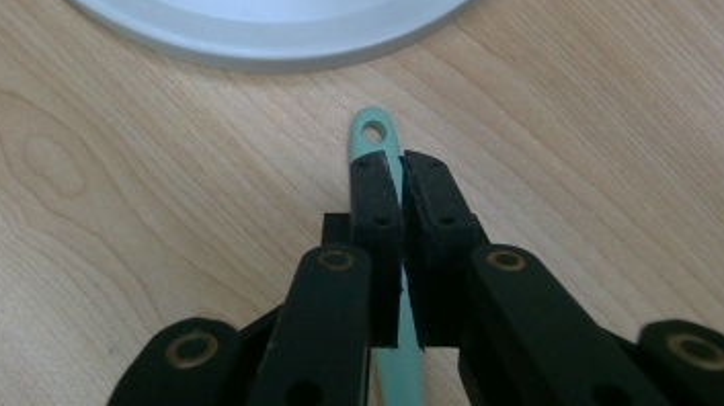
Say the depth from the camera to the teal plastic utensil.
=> 0.149 metres.
